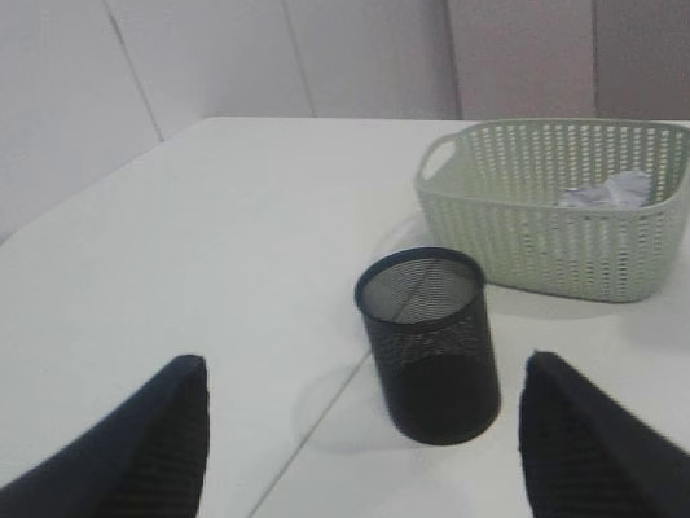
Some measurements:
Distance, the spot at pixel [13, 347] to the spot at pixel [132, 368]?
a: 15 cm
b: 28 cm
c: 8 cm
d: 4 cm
a
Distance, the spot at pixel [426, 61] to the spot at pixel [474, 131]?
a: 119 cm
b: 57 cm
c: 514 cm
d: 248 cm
a
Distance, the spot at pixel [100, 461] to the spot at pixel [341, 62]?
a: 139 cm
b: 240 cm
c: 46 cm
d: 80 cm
a
